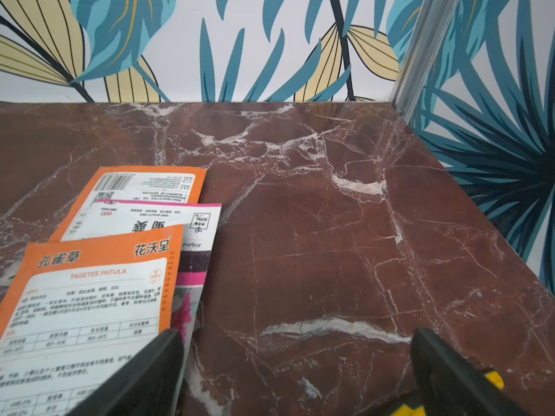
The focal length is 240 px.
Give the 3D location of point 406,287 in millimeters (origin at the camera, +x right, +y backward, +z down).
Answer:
(110, -199, 63)

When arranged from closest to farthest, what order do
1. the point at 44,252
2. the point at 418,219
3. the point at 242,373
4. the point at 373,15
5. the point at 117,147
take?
the point at 242,373 → the point at 44,252 → the point at 418,219 → the point at 117,147 → the point at 373,15

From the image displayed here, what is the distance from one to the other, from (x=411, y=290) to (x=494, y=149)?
0.786ft

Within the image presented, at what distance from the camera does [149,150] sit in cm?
30.5

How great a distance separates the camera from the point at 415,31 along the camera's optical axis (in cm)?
37.7

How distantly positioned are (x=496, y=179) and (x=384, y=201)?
0.572ft

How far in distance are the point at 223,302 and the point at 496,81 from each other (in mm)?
400

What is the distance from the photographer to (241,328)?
0.178 metres

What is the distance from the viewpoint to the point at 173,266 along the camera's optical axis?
0.591ft

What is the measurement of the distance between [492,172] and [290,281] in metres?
0.310

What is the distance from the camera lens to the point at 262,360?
0.166 meters

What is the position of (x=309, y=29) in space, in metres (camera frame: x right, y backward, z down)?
(0.051, -0.368, -0.259)

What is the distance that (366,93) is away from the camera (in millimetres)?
448

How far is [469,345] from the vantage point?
6.73 inches

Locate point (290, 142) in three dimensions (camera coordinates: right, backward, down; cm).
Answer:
(1.8, -32.7, -8.3)

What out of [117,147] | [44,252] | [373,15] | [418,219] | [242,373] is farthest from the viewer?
[373,15]

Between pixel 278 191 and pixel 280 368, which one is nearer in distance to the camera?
pixel 280 368

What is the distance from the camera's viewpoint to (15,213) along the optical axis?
0.239 meters

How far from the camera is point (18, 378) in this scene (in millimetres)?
150

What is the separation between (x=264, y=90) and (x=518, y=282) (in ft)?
1.350

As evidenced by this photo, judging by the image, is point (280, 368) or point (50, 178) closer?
point (280, 368)

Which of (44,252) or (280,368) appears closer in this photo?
(280,368)

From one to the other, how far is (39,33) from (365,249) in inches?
18.96
